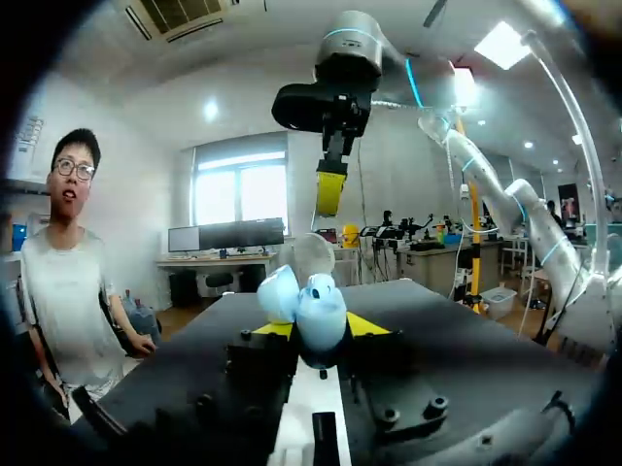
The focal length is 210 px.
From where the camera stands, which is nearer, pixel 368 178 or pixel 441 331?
pixel 441 331

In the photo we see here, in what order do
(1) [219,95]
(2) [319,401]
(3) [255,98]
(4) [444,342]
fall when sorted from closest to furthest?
(2) [319,401] < (4) [444,342] < (1) [219,95] < (3) [255,98]

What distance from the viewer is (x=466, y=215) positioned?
2390 millimetres

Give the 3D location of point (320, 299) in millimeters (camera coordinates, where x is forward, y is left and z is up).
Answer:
(95, 0, -30)

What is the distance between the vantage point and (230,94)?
1.703 metres

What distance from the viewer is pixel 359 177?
2.747m

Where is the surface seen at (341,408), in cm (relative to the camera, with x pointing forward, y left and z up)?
(16.7, -2.4, -19.0)

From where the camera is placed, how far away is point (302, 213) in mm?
2768

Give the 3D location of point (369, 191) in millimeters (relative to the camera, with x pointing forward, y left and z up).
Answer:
(2751, -694, 638)

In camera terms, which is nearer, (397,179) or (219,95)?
(219,95)

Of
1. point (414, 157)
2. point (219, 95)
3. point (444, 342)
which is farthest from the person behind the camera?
point (414, 157)

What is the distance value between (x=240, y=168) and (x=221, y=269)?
1498mm

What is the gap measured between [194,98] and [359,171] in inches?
92.88

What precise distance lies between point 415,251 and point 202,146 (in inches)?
131.85

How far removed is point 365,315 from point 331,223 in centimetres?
235.3

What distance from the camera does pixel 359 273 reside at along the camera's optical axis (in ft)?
7.799

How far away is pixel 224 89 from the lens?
1.601m

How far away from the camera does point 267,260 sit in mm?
2059

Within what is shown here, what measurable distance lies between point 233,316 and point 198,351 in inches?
7.24

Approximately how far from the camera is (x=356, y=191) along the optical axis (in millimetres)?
2757

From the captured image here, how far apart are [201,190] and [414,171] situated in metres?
3.276

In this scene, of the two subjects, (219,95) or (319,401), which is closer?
(319,401)

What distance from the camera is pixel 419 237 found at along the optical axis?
2482 mm
